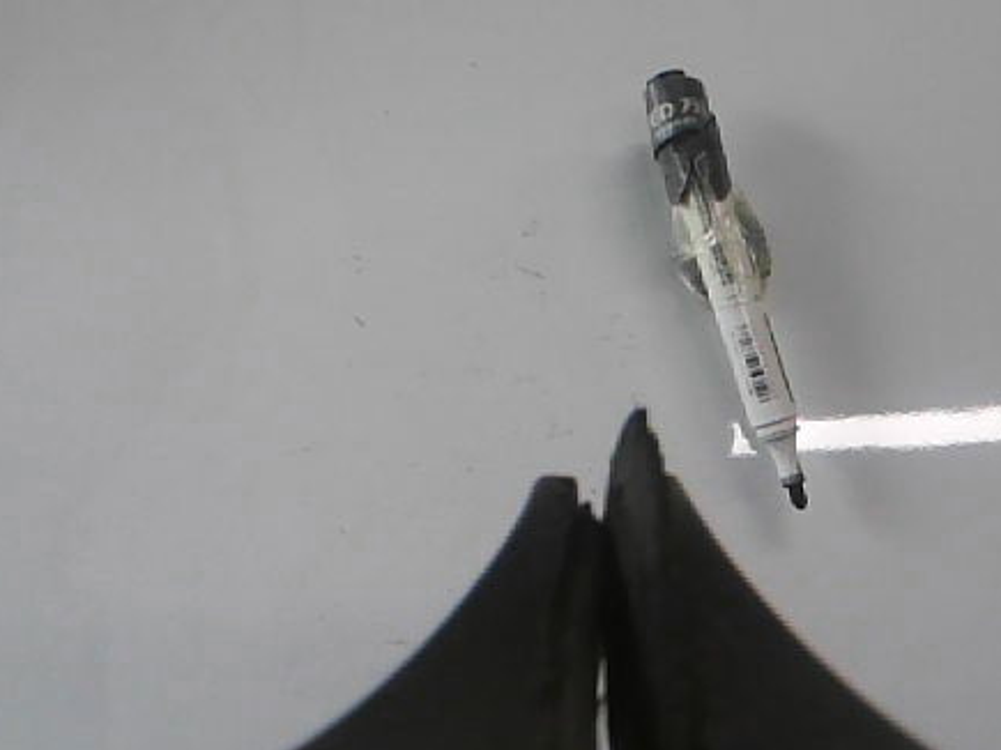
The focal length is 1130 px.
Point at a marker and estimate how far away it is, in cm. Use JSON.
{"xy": [714, 224], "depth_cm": 33.9}
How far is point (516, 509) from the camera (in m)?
0.350
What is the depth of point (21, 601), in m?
0.349
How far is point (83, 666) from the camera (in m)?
0.345
